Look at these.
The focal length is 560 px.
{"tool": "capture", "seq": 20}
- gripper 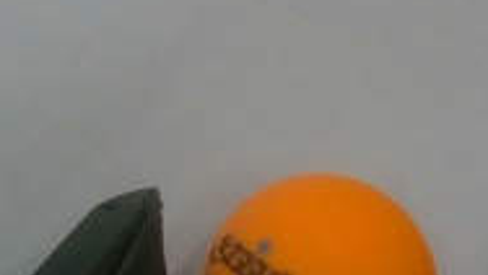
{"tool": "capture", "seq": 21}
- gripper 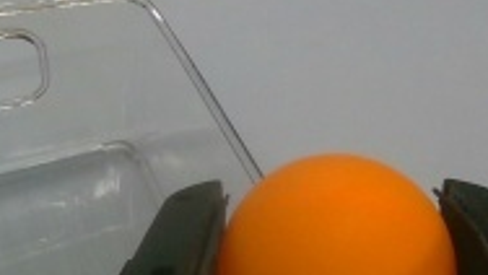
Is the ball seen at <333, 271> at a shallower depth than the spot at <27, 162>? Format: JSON {"answer": true}
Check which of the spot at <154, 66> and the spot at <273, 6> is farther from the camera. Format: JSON {"answer": "spot at <273, 6>"}
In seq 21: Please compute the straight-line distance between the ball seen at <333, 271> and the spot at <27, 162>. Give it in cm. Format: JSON {"answer_cm": 19.5}
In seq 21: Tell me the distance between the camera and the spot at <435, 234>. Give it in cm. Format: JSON {"answer_cm": 7.4}
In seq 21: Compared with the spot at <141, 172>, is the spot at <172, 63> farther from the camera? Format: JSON {"answer": false}
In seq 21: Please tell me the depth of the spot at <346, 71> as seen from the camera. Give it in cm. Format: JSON {"answer_cm": 31.2}
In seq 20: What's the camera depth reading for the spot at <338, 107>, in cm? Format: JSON {"answer_cm": 15.1}
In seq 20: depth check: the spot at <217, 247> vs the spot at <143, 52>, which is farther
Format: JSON {"answer": "spot at <143, 52>"}
